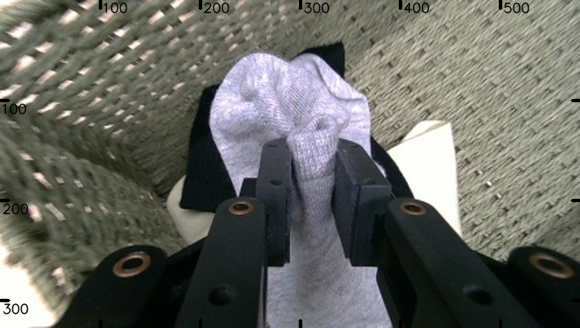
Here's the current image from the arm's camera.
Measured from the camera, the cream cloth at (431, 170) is 18.1 cm away.
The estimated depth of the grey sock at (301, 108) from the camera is 12.8 cm.
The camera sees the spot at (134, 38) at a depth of 13.2 cm.
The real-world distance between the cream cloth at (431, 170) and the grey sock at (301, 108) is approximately 10.1 cm.
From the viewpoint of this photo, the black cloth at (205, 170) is 17.5 cm away.
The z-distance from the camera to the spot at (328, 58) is 18.6 cm.
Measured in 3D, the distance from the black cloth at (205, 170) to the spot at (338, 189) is 10.0 cm.
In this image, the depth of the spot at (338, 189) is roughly 10.1 cm.
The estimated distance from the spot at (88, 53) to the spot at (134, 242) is 8.4 cm.
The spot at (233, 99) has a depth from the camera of 12.9 cm.
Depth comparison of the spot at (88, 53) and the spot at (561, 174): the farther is the spot at (561, 174).
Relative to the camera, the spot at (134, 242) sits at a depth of 13.6 cm.
